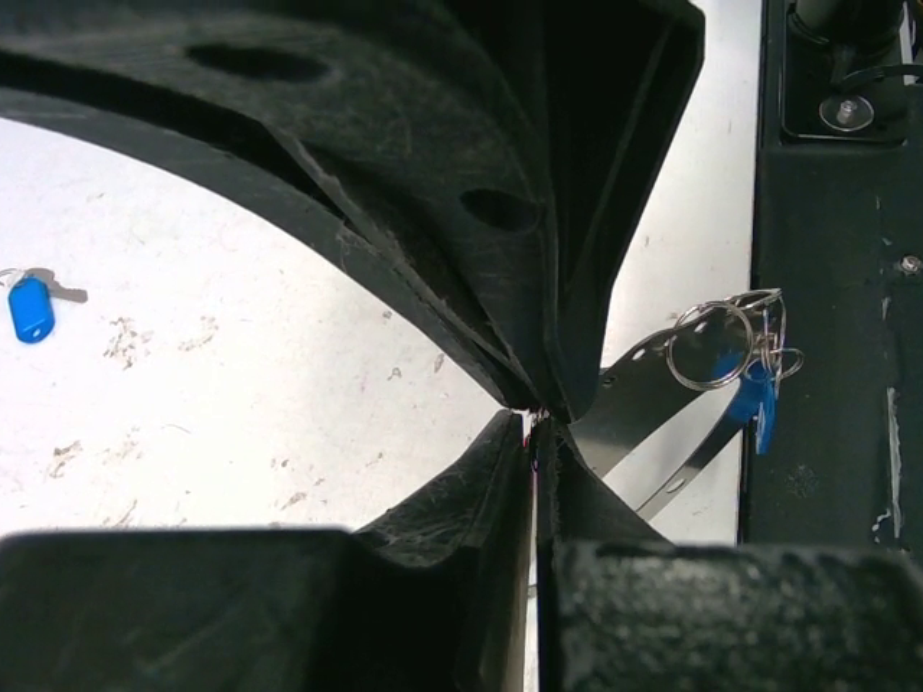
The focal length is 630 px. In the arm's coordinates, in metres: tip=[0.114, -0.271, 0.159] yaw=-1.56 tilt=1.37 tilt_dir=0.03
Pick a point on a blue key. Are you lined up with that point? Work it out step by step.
Blue key: pixel (33, 320)
Spot straight below the gripper: (533, 424)
Error right in the picture ~ -0.330 m
Error up in the picture ~ 0.133 m
Picture right, in the arm's axes = (cos(yaw), sin(yaw)) = (cos(-1.56), sin(-1.56)) = (0.011, -1.000)
Picture up, in the arm's axes = (-sin(yaw), cos(yaw)) = (1.000, 0.011)
Move = error right * picture right + error up * picture up = -0.330 * (0.011, -1.000) + 0.133 * (1.000, 0.011) = (0.129, 0.331) m
New position = tip + move = (0.114, -0.271) + (0.129, 0.331) = (0.243, 0.060) m
Length of the move = sqrt(0.129**2 + 0.331**2) = 0.355 m
Lined up (within 0.02 m)? 0.355 >= 0.02, so no
